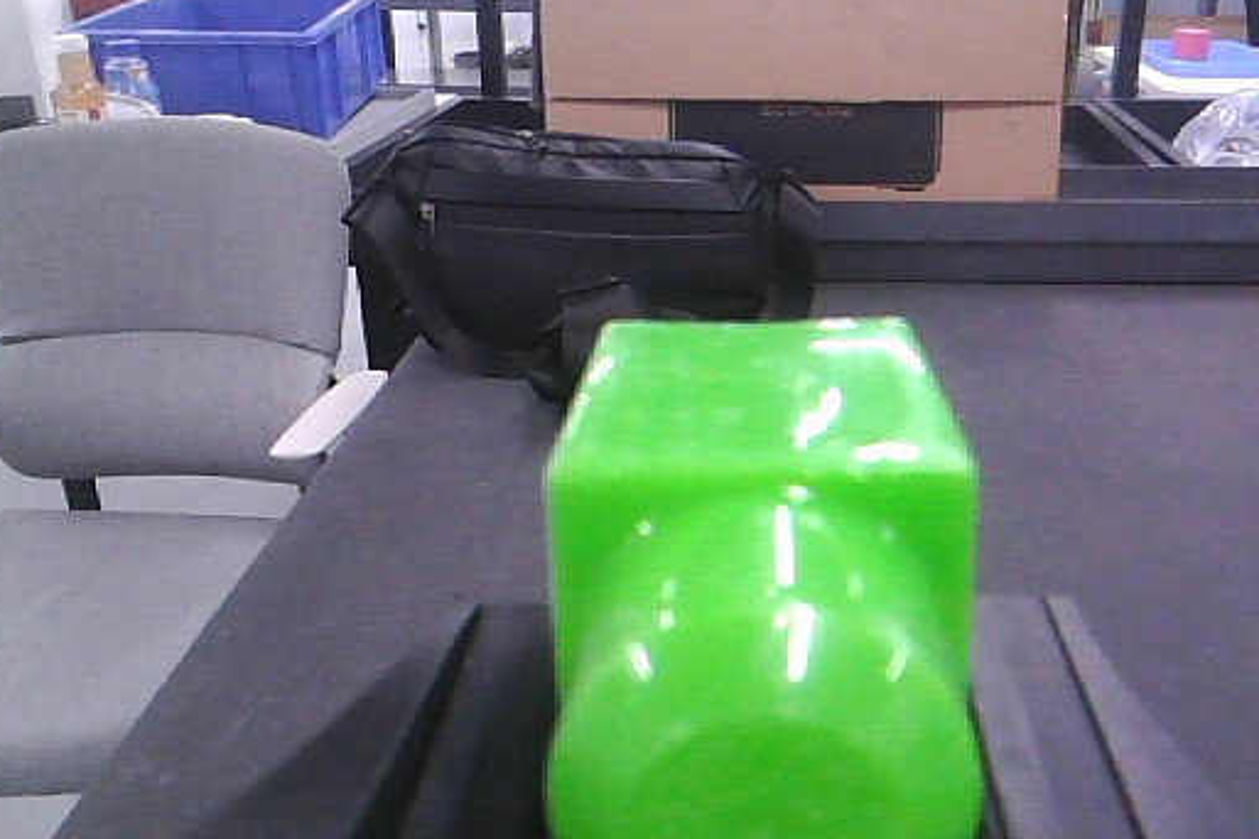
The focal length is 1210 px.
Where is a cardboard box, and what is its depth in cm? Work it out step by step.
Position in the image: (897, 69)
Endpoints: (543, 73), (1061, 73)
Span in pixels = 1061 - 543 = 518 px
Real span ≈ 43.9 cm
Depth = focal length × real span / span in pixels = 1210 × 43.9 / 518 = 102.5 cm
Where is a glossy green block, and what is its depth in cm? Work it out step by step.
Position in the image: (759, 486)
Endpoints: (559, 650), (969, 646)
Span in pixels = √((969 - 559)² + (650 - 646)²) = 410 px
Real span ≈ 2.8 cm
Depth = focal length × real span / span in pixels = 1210 × 2.8 / 410 = 8.3 cm
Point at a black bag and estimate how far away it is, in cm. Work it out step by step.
Position in the image: (519, 239)
Endpoints: (373, 247), (811, 287)
Span in pixels = √((811 - 373)² + (287 - 247)²) = 440 px
Real span ≈ 32.8 cm
Depth = focal length × real span / span in pixels = 1210 × 32.8 / 440 = 90.2 cm
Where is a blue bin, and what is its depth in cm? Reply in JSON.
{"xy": [290, 57], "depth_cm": 154.6}
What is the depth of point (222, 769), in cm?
50.7
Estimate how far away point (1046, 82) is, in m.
1.025
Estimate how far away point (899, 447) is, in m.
0.088
